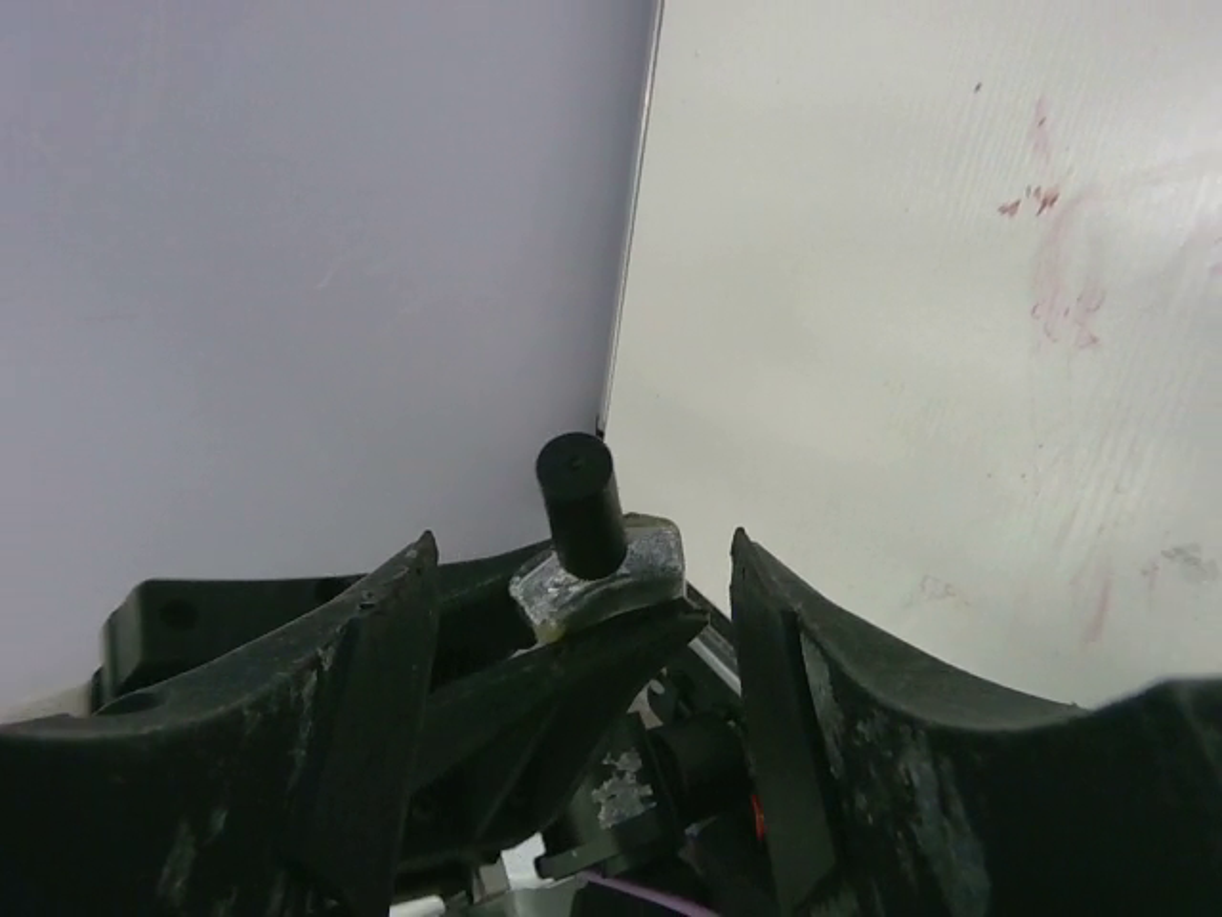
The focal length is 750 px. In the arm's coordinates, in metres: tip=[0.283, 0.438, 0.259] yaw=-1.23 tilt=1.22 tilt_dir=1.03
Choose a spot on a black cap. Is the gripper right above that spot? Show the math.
Black cap: at (575, 469)
Going straight down, the gripper lands at: (588, 561)
Gap right in the image ≈ 0.012 m
Gap up in the image ≈ 0.019 m
Image right, in the arm's axes = (cos(yaw), sin(yaw)) = (cos(-1.23), sin(-1.23)) = (0.334, -0.942)
Image up, in the arm's axes = (-sin(yaw), cos(yaw)) = (0.942, 0.334)
Move = gap right · image right + gap up · image up = 0.012 · (0.334, -0.942) + 0.019 · (0.942, 0.334) = (0.022, -0.005) m
New position = tip + move = (0.283, 0.438) + (0.022, -0.005) = (0.305, 0.433) m
Length of the move = √(0.022² + (-0.005)²) = 0.023 m
Lined up (within 0.02 m)? 0.023 ≥ 0.02, so no
